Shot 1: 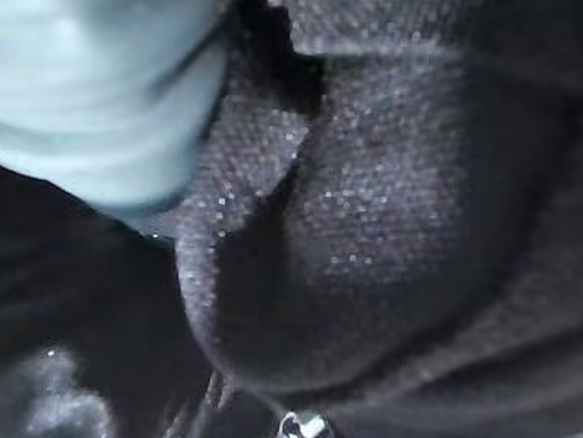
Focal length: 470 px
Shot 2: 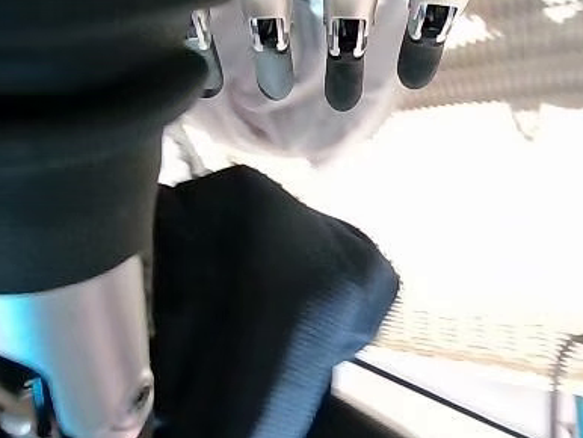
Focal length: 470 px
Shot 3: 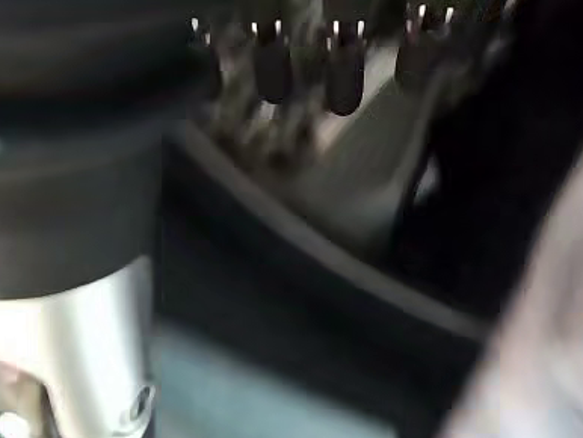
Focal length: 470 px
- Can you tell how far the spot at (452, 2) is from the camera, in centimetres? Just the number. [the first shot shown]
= 6.0
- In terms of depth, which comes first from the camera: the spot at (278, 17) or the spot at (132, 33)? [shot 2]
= spot at (132, 33)
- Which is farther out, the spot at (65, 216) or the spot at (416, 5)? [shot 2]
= spot at (416, 5)
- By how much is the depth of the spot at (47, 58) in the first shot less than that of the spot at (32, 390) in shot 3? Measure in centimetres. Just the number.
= 2.9
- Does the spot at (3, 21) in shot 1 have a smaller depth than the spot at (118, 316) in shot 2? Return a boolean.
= True
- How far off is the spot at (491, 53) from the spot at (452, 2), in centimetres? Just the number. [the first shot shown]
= 0.8
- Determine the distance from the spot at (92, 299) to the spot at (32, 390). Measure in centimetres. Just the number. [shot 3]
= 1.9
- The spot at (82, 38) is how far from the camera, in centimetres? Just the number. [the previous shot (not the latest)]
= 4.8
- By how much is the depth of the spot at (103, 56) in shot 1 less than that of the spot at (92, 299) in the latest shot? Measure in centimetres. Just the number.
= 2.4
